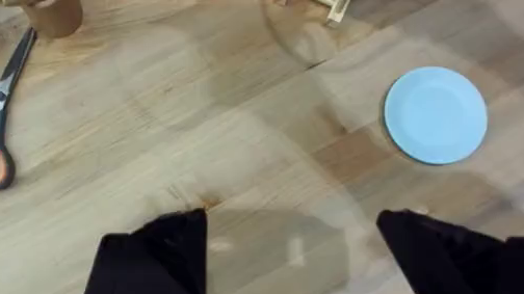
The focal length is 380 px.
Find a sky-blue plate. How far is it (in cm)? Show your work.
Location: (435, 110)
Opposite edges: (385, 115), (487, 115)
Span in pixels = 487 - 385 = 102 px
True span: about 11.4 cm
Depth = focal length * true span / span in pixels = 380 * 11.4 / 102 = 42.5 cm
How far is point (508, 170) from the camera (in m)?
0.425
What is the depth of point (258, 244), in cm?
41.5
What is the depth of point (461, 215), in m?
0.418
